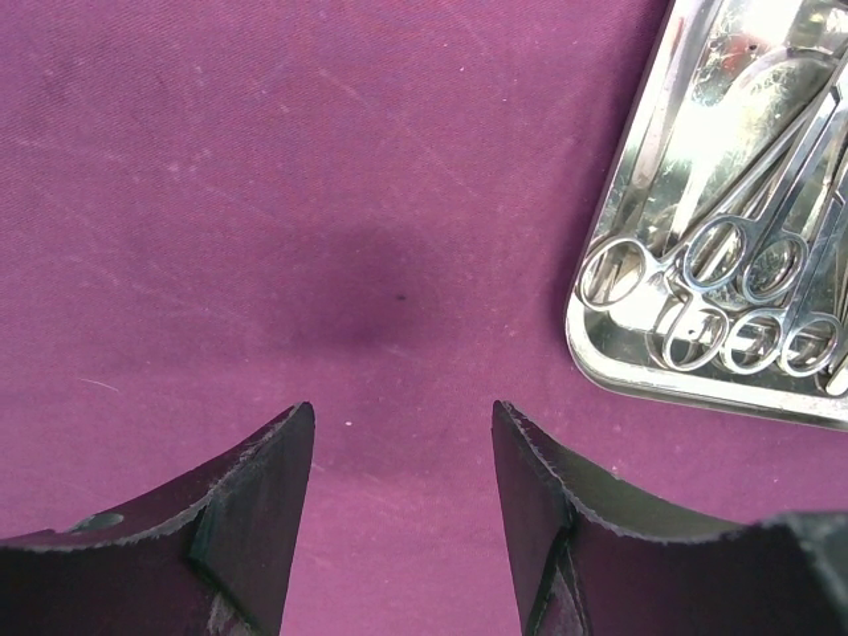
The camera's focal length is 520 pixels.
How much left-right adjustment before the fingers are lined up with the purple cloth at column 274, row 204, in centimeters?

4.1 cm left

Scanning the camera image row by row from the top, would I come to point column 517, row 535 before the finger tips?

no

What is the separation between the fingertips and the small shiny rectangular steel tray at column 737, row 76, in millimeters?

150 mm

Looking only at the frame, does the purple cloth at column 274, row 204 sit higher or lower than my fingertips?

higher

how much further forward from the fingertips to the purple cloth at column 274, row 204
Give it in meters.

0.055 m

